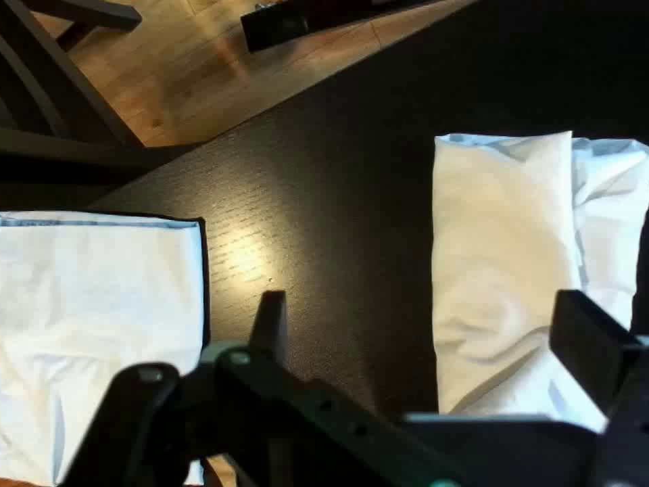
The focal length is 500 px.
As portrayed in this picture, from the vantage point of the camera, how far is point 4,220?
47.8 centimetres

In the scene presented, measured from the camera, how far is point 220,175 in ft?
1.437

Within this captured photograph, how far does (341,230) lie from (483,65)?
0.173 meters

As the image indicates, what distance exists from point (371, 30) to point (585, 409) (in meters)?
0.994

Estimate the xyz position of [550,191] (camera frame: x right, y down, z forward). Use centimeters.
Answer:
(16.2, -3.8, 35.6)

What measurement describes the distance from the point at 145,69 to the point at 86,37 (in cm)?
17.1

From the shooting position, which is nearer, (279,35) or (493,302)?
(493,302)

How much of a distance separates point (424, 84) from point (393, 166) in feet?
0.224

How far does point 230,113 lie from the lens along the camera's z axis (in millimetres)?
1242

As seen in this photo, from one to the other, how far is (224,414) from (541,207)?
0.315 meters

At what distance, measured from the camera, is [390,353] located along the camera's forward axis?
0.452 meters

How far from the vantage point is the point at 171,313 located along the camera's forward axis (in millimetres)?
455

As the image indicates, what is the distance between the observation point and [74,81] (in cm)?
75.5

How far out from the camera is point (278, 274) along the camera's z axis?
450mm

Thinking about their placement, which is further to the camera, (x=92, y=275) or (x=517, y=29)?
(x=92, y=275)

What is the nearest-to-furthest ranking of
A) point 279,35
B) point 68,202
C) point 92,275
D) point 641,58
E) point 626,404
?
point 626,404 < point 641,58 < point 92,275 < point 68,202 < point 279,35

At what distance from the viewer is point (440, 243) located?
0.408m

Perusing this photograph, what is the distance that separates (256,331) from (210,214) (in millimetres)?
332

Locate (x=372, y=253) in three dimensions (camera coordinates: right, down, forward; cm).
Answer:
(4.2, 0.9, 43.3)

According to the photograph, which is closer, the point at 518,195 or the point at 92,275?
the point at 518,195

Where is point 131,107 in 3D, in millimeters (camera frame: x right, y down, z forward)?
(-497, -350, 1285)

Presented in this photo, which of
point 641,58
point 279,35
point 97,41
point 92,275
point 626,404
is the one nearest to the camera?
point 626,404

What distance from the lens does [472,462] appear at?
8.5 centimetres
